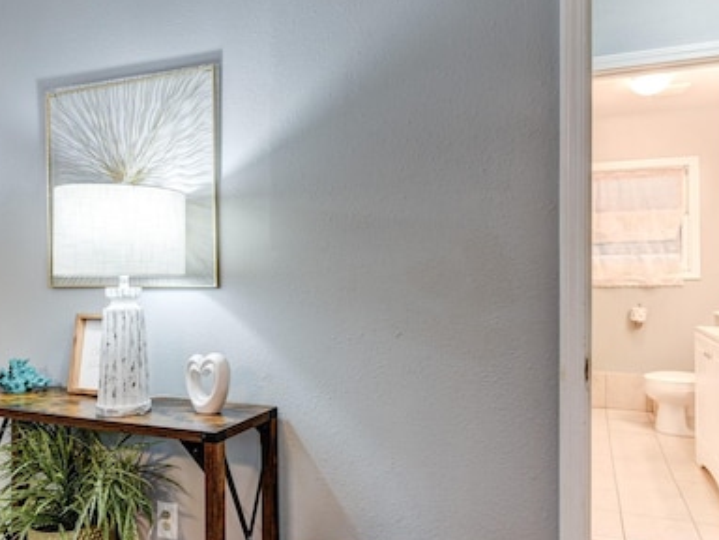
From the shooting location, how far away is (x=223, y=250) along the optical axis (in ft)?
5.76

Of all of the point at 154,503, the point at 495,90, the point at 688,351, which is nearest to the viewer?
the point at 495,90

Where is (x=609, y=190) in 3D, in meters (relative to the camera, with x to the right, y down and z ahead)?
(1.90, -0.61, 4.44)

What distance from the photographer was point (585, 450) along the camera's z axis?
4.57 ft

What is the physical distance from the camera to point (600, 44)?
238cm

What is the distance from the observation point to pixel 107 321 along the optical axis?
1.59 m

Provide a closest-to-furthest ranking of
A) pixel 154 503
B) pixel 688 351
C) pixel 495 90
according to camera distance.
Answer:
1. pixel 495 90
2. pixel 154 503
3. pixel 688 351

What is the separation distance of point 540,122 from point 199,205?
1012 mm

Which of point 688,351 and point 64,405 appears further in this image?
point 688,351

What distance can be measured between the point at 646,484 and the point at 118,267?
279 centimetres

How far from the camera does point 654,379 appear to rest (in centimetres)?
385

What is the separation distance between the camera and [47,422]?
1.59 m

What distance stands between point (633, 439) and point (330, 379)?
2938mm

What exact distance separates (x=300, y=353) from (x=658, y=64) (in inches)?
71.9

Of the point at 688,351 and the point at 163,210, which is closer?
the point at 163,210

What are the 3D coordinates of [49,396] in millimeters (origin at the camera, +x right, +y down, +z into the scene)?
(-991, 403, 1819)

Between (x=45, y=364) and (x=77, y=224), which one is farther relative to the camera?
(x=45, y=364)

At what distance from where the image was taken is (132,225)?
5.14 feet

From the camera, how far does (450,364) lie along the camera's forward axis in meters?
1.51

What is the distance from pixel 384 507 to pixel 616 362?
11.3ft

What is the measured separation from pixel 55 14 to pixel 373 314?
5.11 feet

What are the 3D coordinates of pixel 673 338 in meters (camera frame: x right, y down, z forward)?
(2.30, 0.50, 4.30)

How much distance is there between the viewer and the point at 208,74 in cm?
175
